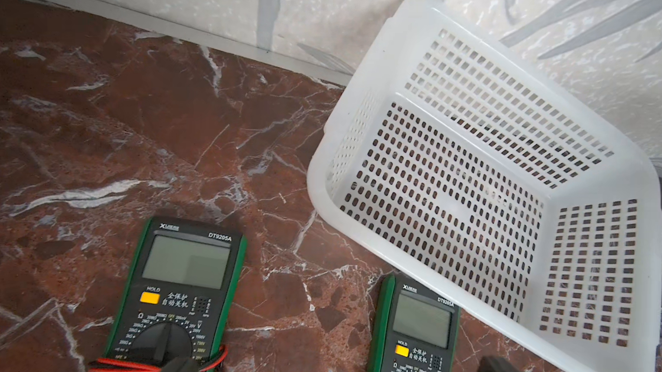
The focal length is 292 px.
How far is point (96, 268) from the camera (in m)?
0.258
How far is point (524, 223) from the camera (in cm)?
39.5
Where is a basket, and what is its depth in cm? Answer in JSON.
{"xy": [452, 200], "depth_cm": 37.1}
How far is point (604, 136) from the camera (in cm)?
33.7
